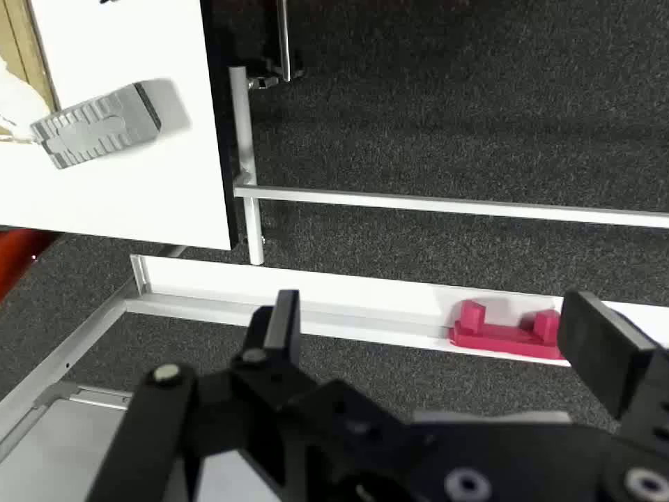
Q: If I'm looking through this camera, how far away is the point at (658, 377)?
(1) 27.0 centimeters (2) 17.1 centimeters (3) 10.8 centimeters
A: 3
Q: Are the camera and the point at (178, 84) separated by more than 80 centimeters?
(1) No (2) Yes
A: 1
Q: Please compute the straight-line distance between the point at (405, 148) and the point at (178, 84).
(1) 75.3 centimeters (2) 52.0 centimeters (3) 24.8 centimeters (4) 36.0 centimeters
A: 1
